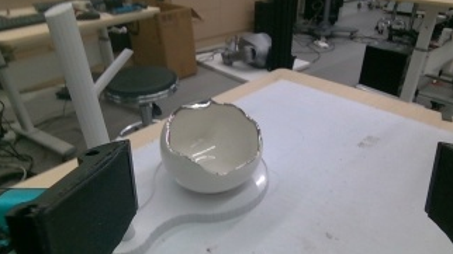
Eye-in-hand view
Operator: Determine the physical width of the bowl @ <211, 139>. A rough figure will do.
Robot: It's about 13cm across.
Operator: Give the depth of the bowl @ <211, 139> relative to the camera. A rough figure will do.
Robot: Maybe 45cm.
